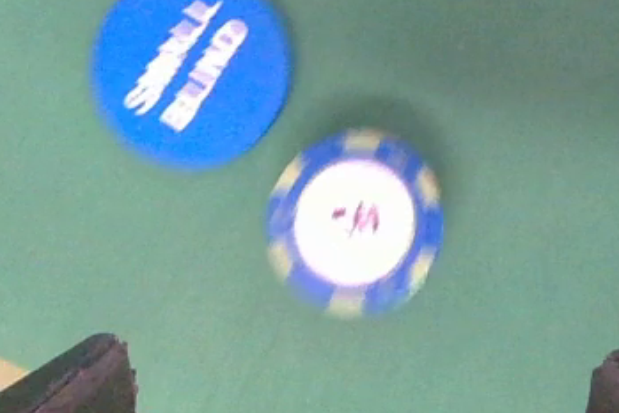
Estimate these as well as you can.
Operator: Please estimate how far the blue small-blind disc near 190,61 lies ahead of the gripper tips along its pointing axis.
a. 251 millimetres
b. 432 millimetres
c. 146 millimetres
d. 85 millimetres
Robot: d
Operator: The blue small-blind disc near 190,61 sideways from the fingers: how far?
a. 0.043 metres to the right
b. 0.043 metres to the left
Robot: b
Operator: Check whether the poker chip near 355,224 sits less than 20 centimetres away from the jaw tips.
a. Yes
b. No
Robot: a
